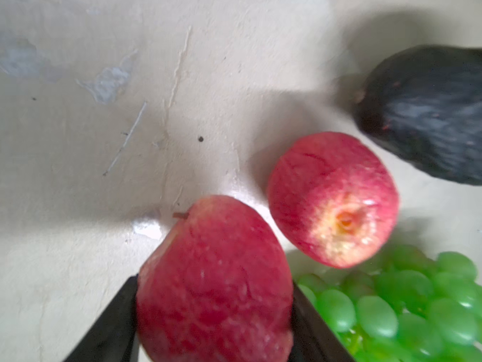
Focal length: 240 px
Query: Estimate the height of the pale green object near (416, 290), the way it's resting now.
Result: 0.040 m.
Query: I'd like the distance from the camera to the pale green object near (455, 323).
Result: 0.118 m.
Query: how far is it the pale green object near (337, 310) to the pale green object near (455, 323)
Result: 0.053 m.
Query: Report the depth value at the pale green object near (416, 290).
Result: 0.135 m.
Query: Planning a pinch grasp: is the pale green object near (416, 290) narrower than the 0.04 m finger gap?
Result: Yes.
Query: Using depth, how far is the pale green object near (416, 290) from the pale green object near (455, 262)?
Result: 0.040 m.
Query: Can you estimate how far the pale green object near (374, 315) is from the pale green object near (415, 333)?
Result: 0.020 m.
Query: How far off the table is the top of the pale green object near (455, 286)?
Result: 0.045 m.
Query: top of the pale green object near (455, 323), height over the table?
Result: 0.056 m.
